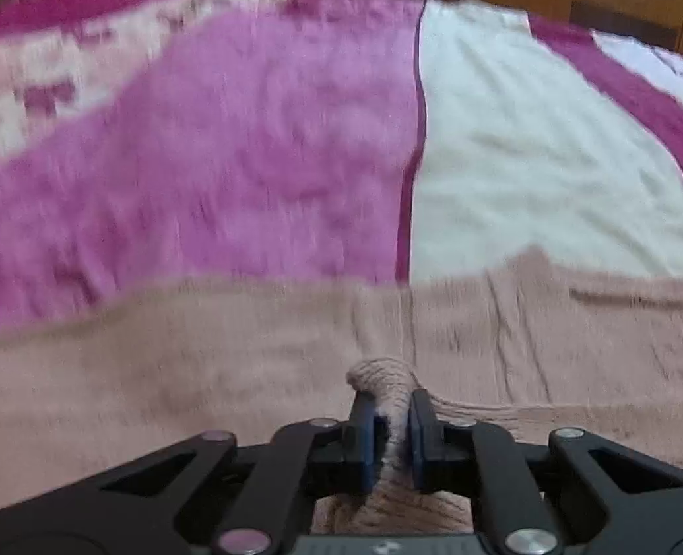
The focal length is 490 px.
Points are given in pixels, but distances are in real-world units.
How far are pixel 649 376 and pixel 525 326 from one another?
0.076 m

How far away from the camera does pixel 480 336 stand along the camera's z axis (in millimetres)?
245

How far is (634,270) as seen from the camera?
301 millimetres

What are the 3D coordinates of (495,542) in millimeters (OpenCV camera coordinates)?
(20, 36, 57)

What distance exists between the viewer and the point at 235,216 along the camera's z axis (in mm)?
332

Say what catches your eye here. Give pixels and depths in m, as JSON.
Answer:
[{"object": "pink knit garment", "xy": [579, 350], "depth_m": 0.237}, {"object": "bed", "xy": [262, 152], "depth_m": 0.410}]

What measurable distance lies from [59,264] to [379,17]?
99.1cm

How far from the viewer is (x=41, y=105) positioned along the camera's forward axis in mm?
476

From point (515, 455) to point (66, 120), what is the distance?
1.823 feet

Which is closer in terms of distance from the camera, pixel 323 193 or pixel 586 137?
pixel 323 193

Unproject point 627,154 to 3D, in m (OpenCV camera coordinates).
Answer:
(0.311, -0.138, 0.461)

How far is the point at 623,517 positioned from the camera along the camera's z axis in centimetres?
5.7

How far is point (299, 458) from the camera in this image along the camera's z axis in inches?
3.40

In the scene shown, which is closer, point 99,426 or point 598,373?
point 99,426

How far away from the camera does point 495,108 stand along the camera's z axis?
20.64 inches

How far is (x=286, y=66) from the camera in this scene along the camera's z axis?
2.101ft

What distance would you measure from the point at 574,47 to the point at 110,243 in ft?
3.534
